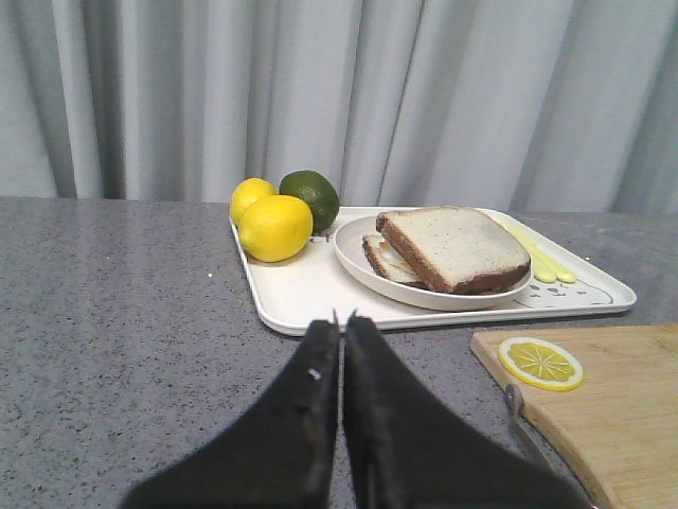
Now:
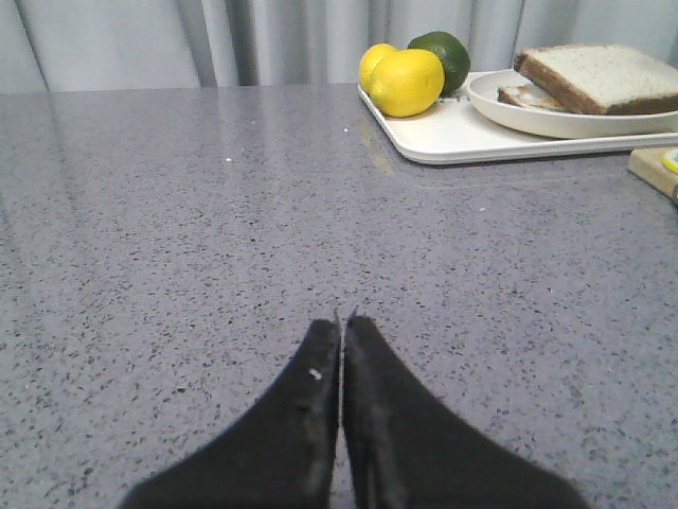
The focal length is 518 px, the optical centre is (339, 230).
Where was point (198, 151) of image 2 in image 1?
[35, 301]
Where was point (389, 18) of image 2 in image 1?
[267, 143]
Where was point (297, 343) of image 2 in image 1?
out of view
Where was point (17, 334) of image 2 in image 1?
out of view
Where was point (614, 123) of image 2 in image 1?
[459, 301]
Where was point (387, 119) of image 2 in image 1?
[254, 265]
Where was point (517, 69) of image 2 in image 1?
[379, 229]
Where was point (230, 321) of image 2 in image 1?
out of view
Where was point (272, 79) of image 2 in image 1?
[141, 190]
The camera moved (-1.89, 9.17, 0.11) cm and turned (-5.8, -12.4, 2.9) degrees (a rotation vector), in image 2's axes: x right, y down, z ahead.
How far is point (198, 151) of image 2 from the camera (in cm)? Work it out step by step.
Same point in image 1: (35, 301)
Lens distortion: small
Corrected for the turn = (35, 301) rotated by (5.8, 12.4, -2.9) degrees = (175, 255)
Shift in y = 255 − 151 = 104 px
Pixels from centre = 255 − 230 = 25 px
Depth = (focal length × move down − pixels from centre × move ahead) / shift = (518 × 9.17 − 25 × 0.11) / 104 = (4750.06 − 2.75) / 104 = 4747.31 / 104 = 45.6 cm
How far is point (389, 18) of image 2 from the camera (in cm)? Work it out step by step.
Same point in image 1: (267, 143)
Lens distortion: small
Corrected for the turn = (267, 143) rotated by (5.8, 12.4, -2.9) degrees = (374, 90)
Shift in y = 90 − 18 = 72 px
Pixels from centre = 90 − 230 = -140 px
Depth = (focal length × move down − pixels from centre × move ahead) / shift = (518 × 9.17 − (-140) × 0.11) / 72 = (4750.06 − (-15.4)) / 72 = 4765.46 / 72 = 66.2 cm
